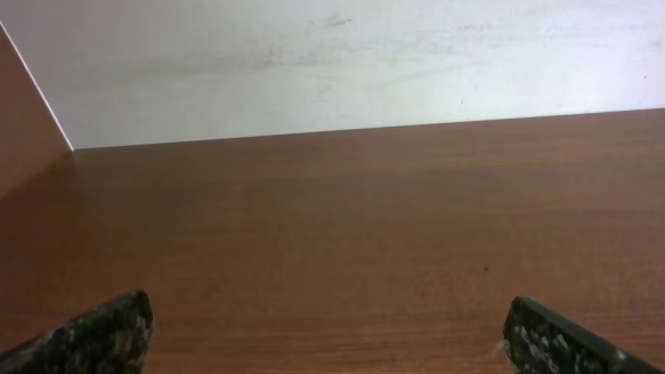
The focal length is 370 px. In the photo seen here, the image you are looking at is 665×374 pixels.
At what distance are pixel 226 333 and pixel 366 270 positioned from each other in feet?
0.43

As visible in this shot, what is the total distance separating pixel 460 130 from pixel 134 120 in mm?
558

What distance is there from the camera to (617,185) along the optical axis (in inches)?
15.97

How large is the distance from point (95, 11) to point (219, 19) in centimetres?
19.5

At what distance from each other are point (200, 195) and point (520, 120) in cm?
49.7

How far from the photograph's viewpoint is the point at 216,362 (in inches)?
10.99

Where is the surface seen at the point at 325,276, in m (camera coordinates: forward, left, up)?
(0.341, 0.006, -0.082)

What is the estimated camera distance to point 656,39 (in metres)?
0.51

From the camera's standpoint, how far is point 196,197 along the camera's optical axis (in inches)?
19.32

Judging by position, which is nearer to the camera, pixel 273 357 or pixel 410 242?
pixel 273 357

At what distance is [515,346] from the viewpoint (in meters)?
0.09

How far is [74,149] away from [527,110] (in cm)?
80.5

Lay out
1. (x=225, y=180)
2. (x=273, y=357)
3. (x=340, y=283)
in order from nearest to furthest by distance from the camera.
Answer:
(x=273, y=357) < (x=340, y=283) < (x=225, y=180)

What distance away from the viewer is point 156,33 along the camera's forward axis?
57.1 centimetres

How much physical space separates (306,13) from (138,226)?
0.37 meters

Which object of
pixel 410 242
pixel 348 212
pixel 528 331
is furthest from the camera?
pixel 348 212

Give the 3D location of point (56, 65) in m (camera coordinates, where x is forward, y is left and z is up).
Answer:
(0.613, 0.460, 0.203)

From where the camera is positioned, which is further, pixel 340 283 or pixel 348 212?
pixel 348 212

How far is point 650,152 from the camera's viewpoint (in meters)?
0.46

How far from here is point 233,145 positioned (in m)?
0.62

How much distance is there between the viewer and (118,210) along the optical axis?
19.12 inches

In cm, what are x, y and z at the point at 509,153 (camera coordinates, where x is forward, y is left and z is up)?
(49.3, -23.8, 4.5)

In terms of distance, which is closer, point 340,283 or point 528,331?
point 528,331
